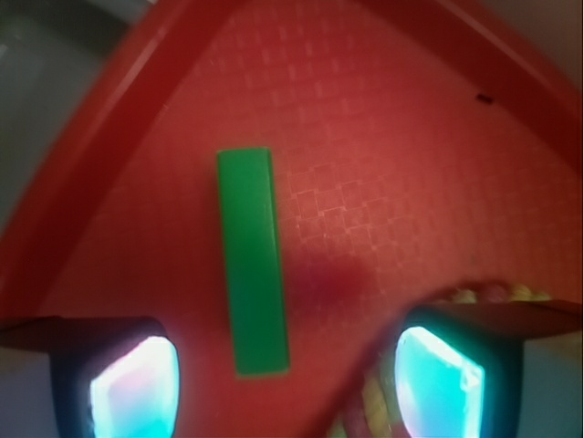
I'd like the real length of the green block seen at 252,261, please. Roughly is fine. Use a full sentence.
The longest side of the green block seen at 252,261 is approximately 6 centimetres.
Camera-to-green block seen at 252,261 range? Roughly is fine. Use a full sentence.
Along the camera's viewing axis, the green block seen at 252,261 is 8 centimetres out.
